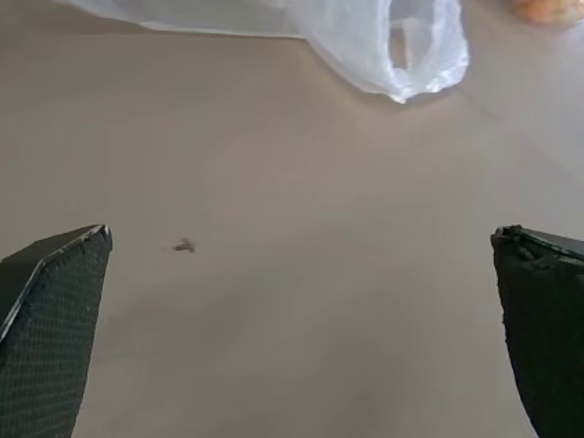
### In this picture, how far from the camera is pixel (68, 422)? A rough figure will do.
approx. 3 in

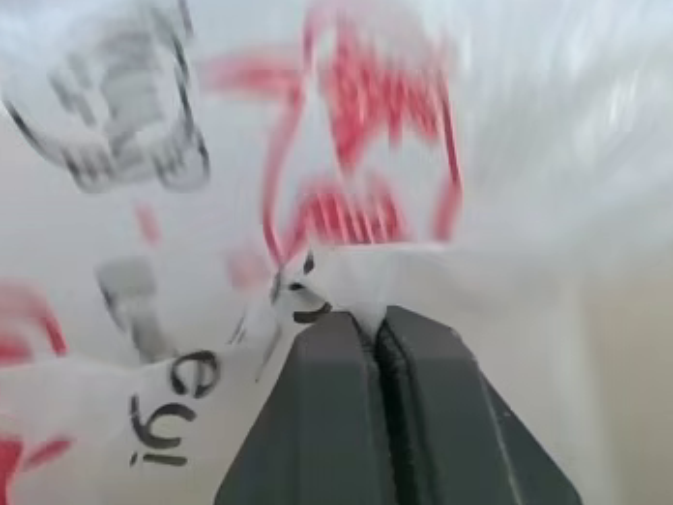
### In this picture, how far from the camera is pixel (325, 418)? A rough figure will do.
approx. 3 in

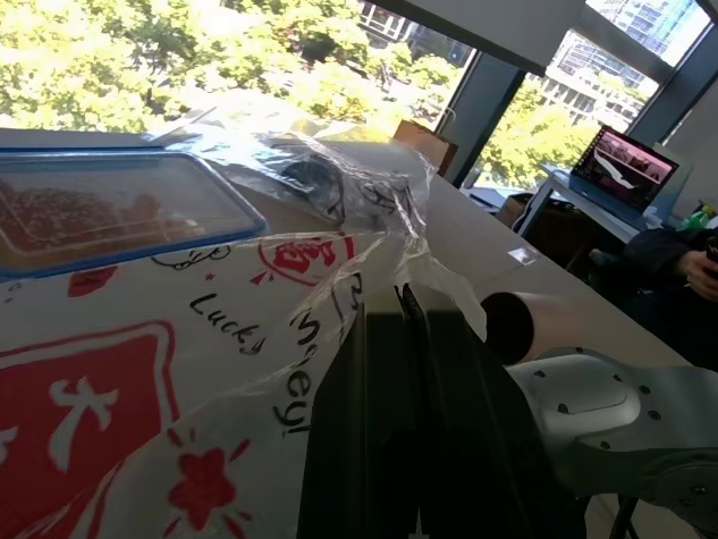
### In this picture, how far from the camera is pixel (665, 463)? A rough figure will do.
approx. 7 in

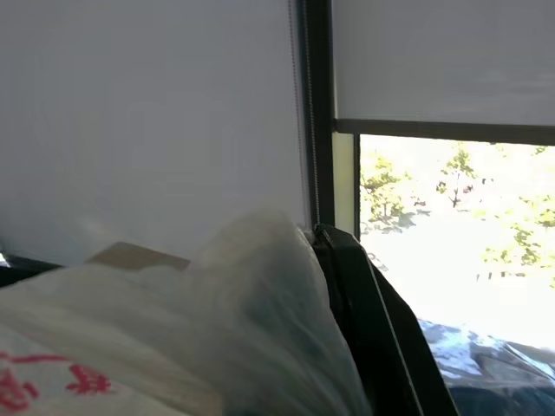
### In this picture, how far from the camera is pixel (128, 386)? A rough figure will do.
approx. 3 in

